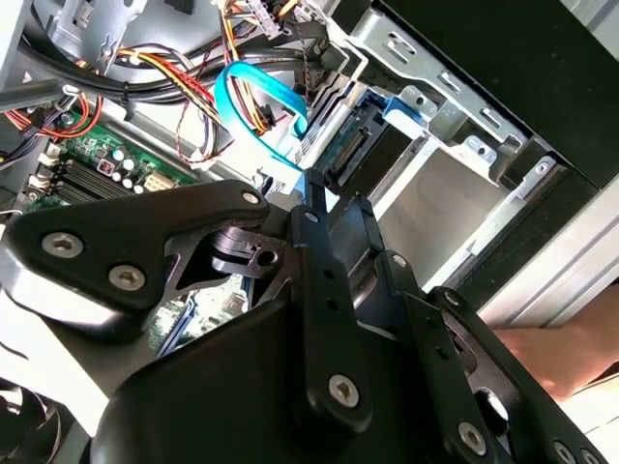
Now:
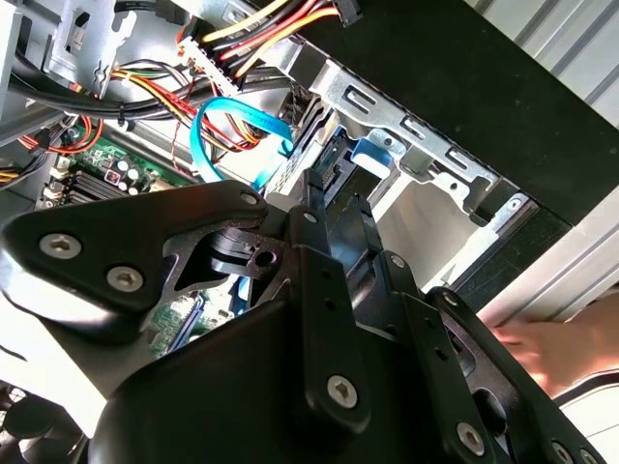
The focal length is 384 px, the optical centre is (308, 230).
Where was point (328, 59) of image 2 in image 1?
[371, 4]
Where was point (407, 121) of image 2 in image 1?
[444, 74]
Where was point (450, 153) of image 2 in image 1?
[484, 110]
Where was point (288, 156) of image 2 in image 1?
[301, 137]
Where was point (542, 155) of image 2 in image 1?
[574, 112]
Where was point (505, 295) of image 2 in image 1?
[500, 302]
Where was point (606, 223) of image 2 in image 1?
[595, 229]
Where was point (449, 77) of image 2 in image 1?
[490, 25]
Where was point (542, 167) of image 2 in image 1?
[574, 125]
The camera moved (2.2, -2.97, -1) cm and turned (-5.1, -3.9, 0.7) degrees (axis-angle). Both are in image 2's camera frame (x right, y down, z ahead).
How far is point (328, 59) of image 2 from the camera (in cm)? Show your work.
In image 1: (371, 4)
Lens distortion: small
Without the rotation = (371, 4) rotated by (5.1, 3.9, -0.7) degrees = (400, -49)
Disparity in y = -49 - 59 = -108 px
Pixels from centre = -49 - 230 = -279 px
Depth = (focal length * move down - pixels from centre * move ahead) / disparity = (384 * (-2.97) - (-279) * (-1)) / (-108) = (-1140.48 - 279) / (-108) = -1419.48 / (-108) = 13.1 cm
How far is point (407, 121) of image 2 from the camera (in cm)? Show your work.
In image 1: (444, 74)
Lens distortion: small
Without the rotation = (444, 74) rotated by (5.1, 3.9, -0.7) degrees = (479, 26)
Disparity in y = 26 - 121 = -95 px
Pixels from centre = 26 - 230 = -204 px
Depth = (focal length * move down - pixels from centre * move ahead) / disparity = (384 * (-2.97) - (-204) * (-1)) / (-95) = (-1140.48 - 204) / (-95) = -1344.48 / (-95) = 14.2 cm
